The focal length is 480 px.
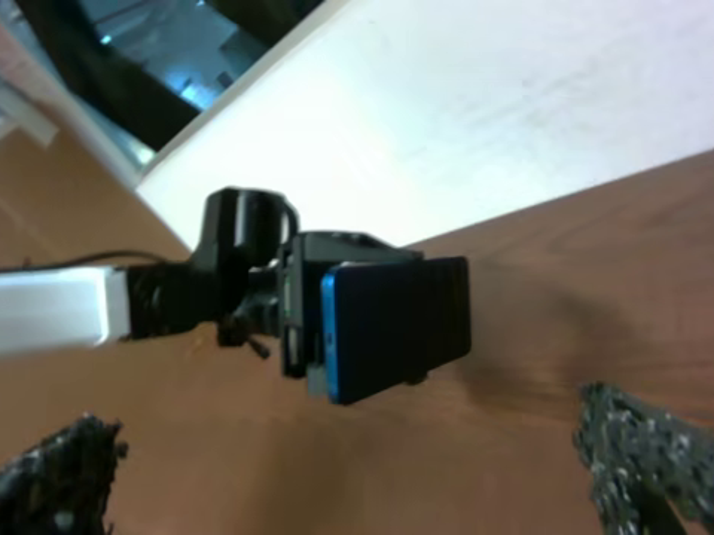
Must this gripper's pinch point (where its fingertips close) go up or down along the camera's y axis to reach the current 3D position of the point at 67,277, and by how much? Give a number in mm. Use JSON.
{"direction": "up", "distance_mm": 28}

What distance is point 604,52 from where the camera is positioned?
0.516 m

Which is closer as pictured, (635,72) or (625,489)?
(625,489)

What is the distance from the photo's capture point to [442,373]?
0.517 m

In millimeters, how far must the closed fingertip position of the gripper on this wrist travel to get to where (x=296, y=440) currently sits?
511

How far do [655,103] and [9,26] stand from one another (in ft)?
3.461

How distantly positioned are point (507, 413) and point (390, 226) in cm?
42.1

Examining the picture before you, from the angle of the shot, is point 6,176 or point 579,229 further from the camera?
point 6,176

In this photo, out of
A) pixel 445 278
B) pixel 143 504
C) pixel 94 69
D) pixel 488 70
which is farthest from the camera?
pixel 94 69

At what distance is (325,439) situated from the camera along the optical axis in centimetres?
54.5

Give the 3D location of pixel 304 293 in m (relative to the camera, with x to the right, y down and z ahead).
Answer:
(-0.037, 0.018, 0.331)

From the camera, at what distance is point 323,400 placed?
60.1 cm

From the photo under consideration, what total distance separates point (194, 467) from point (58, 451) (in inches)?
25.93

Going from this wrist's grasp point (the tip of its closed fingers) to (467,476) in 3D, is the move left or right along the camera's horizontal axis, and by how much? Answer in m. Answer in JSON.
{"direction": "right", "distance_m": 0.097}

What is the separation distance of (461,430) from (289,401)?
0.272m

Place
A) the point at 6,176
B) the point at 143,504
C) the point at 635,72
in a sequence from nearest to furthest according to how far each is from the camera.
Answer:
the point at 635,72, the point at 143,504, the point at 6,176

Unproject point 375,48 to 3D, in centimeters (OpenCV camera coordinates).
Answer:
(2.3, -27.7, 61.0)

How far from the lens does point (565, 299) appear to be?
495 mm

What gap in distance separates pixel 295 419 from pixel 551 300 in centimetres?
33.3

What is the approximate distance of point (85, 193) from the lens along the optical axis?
0.920m

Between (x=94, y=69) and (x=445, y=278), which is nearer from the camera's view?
(x=445, y=278)

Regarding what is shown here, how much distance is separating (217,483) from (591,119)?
62.5 cm

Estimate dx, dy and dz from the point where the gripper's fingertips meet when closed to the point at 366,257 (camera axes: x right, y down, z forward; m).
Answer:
(0.012, -0.041, 0.226)

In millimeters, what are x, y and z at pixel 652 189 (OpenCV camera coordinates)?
(323, -86, 546)

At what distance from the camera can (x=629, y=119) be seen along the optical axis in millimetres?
550

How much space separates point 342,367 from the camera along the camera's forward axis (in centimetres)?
25.4

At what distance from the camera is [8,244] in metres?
0.805
